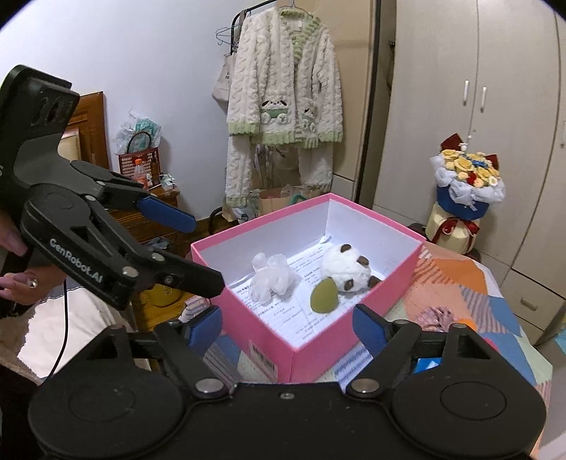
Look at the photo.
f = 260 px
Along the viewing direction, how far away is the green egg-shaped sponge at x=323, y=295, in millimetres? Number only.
373
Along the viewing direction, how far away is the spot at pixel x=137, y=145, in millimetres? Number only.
1141
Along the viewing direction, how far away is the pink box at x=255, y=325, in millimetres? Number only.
247
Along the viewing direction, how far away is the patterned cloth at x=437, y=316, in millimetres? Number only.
337
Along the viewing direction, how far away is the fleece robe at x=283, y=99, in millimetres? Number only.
955
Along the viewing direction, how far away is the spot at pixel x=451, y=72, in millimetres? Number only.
671
